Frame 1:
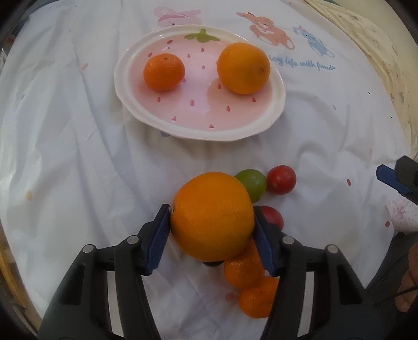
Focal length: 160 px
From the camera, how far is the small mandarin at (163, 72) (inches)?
About 5.3 inches from the camera.
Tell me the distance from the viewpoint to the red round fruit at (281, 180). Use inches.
5.6 inches.
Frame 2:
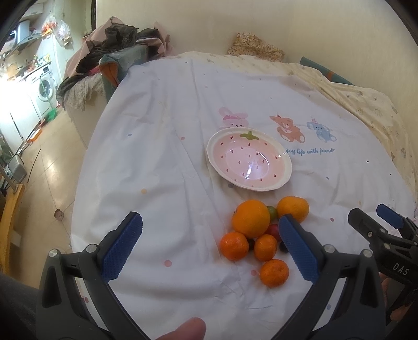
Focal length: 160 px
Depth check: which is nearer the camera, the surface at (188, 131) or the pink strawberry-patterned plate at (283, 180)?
Should be the pink strawberry-patterned plate at (283, 180).
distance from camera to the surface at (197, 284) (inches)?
That's 6.9 inches.
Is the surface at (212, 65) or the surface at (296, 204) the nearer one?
The nearer one is the surface at (296, 204).
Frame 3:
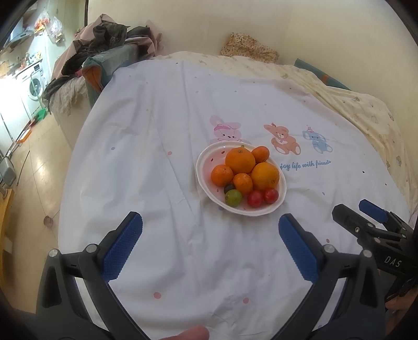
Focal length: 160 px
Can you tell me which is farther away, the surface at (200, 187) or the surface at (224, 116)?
The surface at (224, 116) is the farther one.
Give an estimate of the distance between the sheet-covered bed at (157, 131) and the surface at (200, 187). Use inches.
Approximately 7.3 inches.
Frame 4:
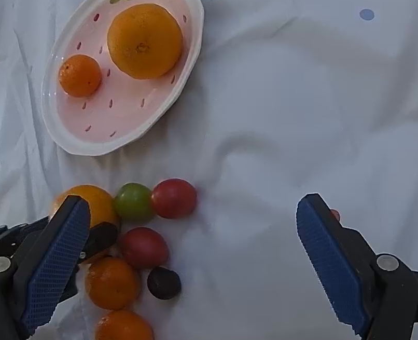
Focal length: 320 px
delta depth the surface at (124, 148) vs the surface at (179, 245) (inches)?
Roughly 1.6 inches farther from the camera.
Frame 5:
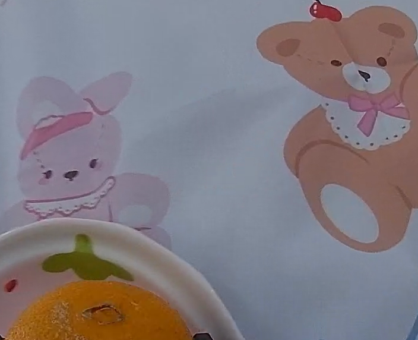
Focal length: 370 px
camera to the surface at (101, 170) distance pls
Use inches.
About 7.4 inches.
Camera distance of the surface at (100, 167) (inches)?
Roughly 7.5 inches from the viewpoint.
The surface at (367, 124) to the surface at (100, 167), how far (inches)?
I get 5.4 inches.
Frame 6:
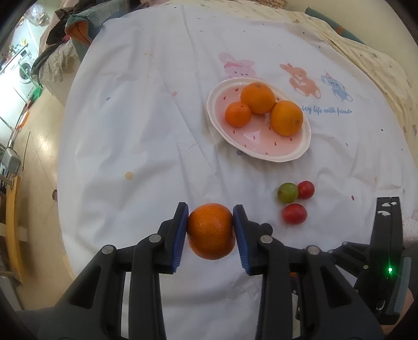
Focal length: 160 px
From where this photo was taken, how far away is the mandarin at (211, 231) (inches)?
Looks like 3.9 inches.
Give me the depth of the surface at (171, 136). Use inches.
Roughly 9.1 inches from the viewpoint.
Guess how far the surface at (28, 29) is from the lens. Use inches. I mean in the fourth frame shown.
That's 14.8 inches.
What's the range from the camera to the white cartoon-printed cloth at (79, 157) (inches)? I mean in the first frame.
It's roughly 4.4 inches from the lens.
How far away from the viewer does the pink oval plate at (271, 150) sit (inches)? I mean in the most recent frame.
About 10.0 inches.
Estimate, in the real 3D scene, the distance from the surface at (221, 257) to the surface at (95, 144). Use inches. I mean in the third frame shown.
approx 13.8 inches
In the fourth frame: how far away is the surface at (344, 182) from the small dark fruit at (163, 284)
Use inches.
About 5.5 inches.
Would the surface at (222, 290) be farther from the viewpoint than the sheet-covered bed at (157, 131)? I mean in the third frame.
No.
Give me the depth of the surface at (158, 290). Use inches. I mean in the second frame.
Close to 6.2 inches.
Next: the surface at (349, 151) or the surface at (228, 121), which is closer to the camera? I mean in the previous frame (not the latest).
The surface at (349, 151) is closer.
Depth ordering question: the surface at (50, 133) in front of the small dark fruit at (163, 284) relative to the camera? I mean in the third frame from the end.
No.
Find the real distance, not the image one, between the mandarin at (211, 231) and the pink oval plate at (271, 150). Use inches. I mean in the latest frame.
Approximately 7.8 inches.
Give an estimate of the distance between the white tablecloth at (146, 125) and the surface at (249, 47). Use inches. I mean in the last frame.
Somewhere around 15.2 inches.
